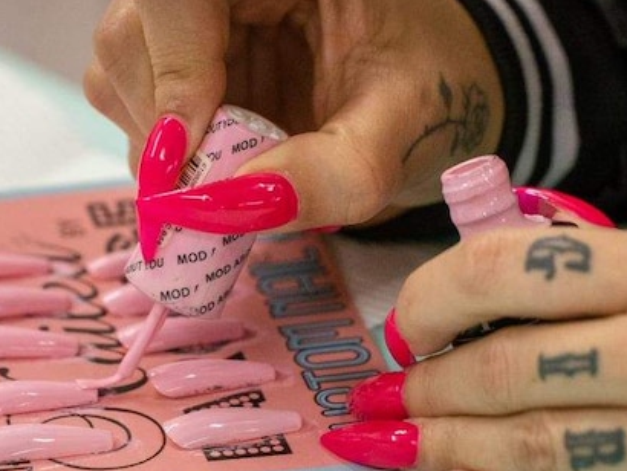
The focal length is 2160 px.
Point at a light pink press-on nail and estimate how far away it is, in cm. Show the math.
Position in the image: (230, 425)
Edge pixels: (165, 433), (302, 419)
Size in the image = sqrt((302 - 165)**2 + (433 - 419)**2) = 138 px
True size ~ 2.7 cm
Depth = focal length * true size / size in the image = 2160 * 2.7 / 138 = 42.3 cm
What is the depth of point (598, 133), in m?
0.494
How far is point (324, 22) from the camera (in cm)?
45.7
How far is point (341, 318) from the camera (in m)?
0.468
